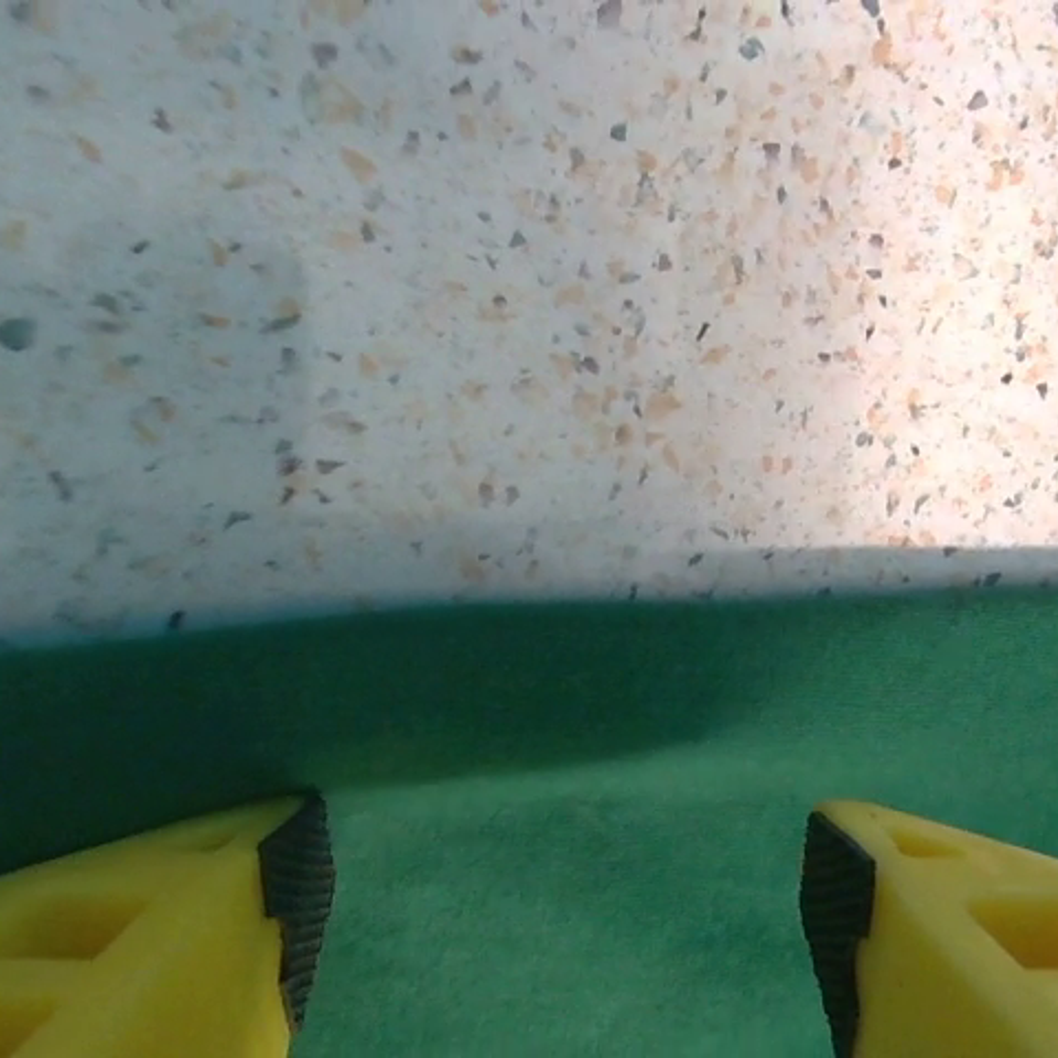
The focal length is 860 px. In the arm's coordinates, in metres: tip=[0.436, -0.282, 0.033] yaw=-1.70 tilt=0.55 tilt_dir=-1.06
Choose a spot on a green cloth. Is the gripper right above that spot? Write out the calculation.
Green cloth: at (571, 792)
Going straight down, the gripper lands at: (505, 784)
Offset right in the picture ≈ 0.009 m
Offset up in the picture ≈ -0.003 m
Picture right, in the arm's axes = (cos(yaw), sin(yaw)) = (cos(-1.70), sin(-1.70)) = (-0.129, -0.992)
Picture up, in the arm's axes = (-sin(yaw), cos(yaw)) = (0.992, -0.129)
Move = offset right × picture right + offset up × picture up = 0.009 × (-0.129, -0.992) + (-0.003) × (0.992, -0.129) = (-0.004, -0.009) m
Target = tip + move = (0.436, -0.282) + (-0.004, -0.009) = (0.432, -0.291) m
Distance to move = √((-0.004)² + (-0.009)²) = 0.010 m
Lined up (within 0.02 m)? 0.010 < 0.02, so yes
